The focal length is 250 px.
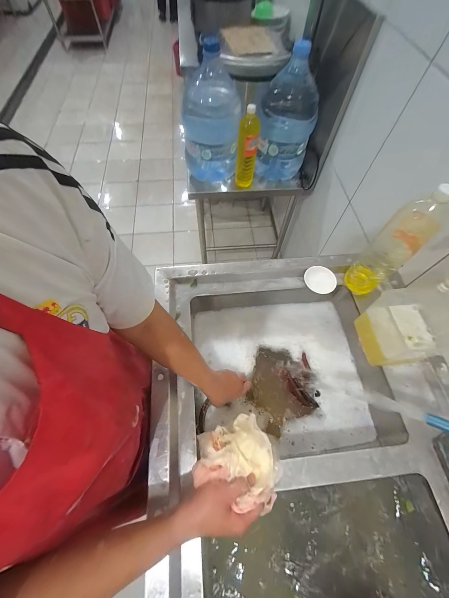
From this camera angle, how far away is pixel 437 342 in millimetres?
553

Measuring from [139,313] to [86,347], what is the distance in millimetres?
146

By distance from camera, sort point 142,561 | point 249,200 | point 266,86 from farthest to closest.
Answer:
point 249,200
point 266,86
point 142,561

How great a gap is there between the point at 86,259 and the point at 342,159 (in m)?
1.245

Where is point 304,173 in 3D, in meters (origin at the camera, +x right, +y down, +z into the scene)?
(0.381, -0.602, 1.177)

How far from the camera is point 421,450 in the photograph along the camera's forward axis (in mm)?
516

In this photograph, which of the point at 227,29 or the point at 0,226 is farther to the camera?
the point at 227,29

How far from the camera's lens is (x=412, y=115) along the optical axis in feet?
2.242

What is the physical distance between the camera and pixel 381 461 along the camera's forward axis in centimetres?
50.4

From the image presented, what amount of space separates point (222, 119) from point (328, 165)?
55.5 centimetres

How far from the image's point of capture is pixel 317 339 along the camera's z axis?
0.752m

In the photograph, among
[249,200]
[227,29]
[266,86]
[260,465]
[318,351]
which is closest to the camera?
[260,465]

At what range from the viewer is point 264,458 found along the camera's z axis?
425 mm

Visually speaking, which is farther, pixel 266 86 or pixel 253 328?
pixel 266 86

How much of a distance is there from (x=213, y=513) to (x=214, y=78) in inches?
50.39

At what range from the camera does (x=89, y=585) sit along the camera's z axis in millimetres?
283

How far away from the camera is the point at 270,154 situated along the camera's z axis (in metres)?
1.065

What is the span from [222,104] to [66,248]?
1.000 m

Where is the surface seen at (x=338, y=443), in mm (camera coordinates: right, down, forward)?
(293, 370, 627)

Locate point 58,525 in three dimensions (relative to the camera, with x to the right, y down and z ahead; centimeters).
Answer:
(-18.7, 25.6, 27.7)

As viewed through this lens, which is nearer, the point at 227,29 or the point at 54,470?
the point at 54,470

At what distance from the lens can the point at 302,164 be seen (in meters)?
1.199

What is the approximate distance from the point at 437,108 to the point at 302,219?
0.896m
